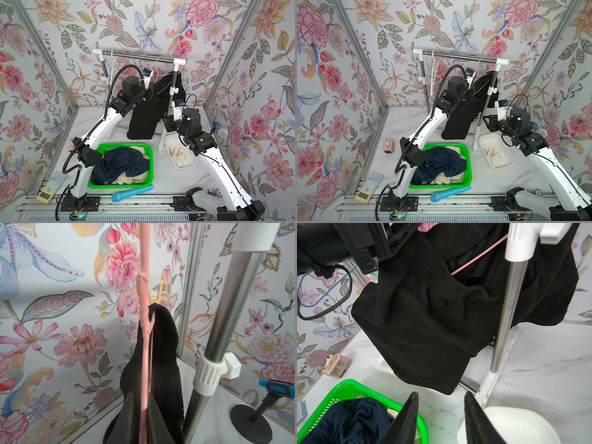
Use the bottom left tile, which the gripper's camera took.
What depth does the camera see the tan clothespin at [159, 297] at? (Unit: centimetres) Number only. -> 50.3
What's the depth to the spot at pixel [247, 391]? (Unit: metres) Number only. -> 0.568
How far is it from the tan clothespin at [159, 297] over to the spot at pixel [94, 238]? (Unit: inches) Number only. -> 11.5
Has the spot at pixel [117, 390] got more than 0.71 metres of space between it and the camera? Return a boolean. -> false
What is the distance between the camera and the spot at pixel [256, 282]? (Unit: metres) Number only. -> 0.424
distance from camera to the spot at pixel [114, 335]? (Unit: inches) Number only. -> 16.9
